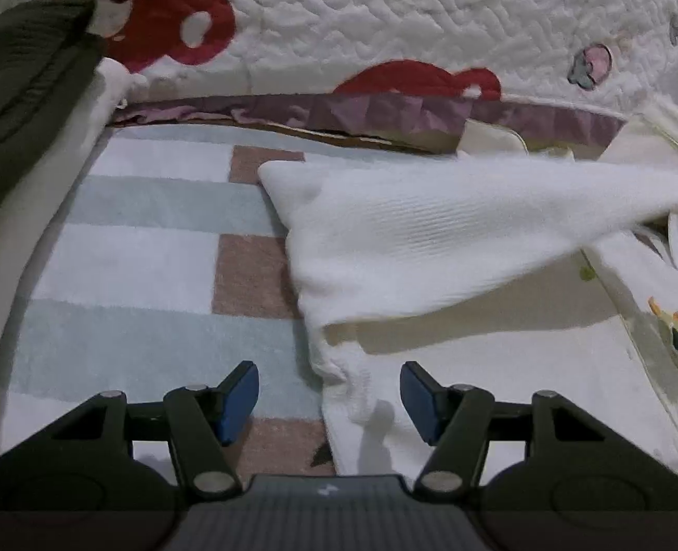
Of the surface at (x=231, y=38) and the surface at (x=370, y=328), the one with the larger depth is the surface at (x=231, y=38).
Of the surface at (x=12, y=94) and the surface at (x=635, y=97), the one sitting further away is the surface at (x=635, y=97).
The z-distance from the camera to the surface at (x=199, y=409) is 3.5 in.
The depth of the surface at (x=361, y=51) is 13.8 in.
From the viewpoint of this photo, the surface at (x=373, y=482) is 2.4 in away.
